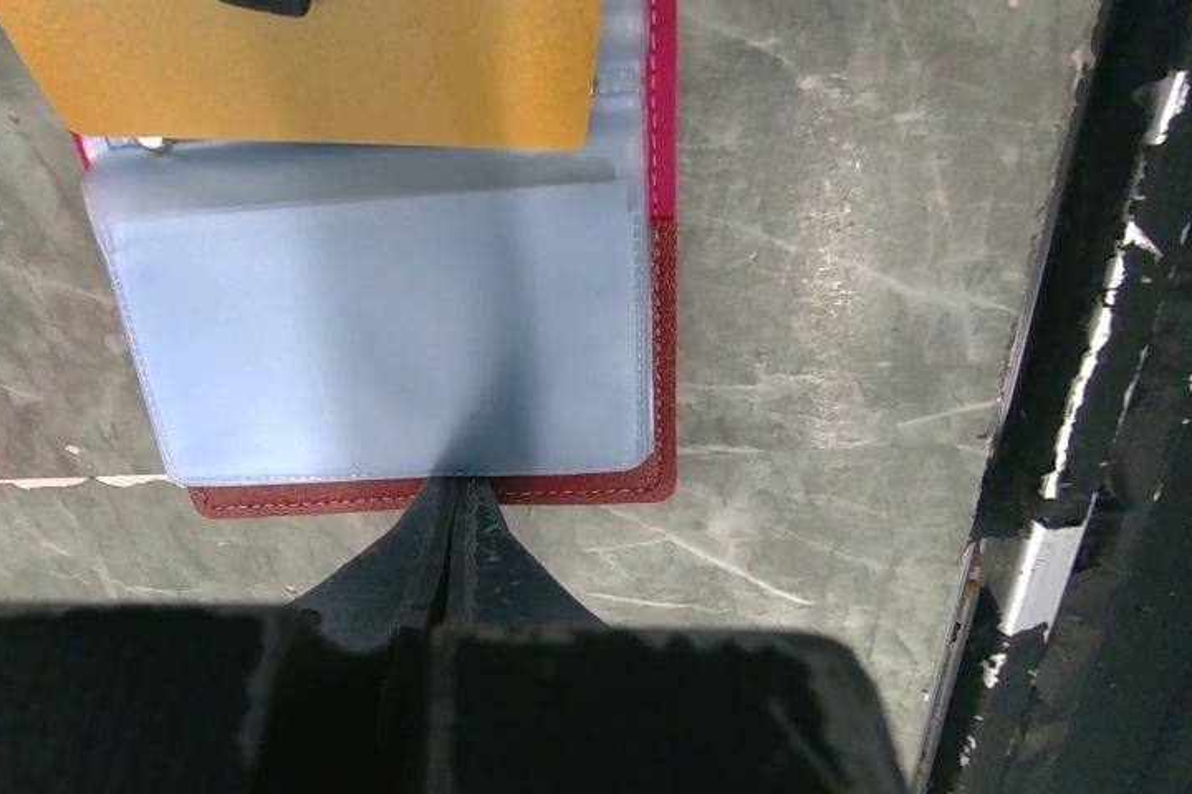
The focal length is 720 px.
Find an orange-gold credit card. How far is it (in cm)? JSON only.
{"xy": [323, 68], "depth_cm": 10.2}
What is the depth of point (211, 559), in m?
0.173
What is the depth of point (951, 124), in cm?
11.2
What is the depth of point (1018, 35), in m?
0.106
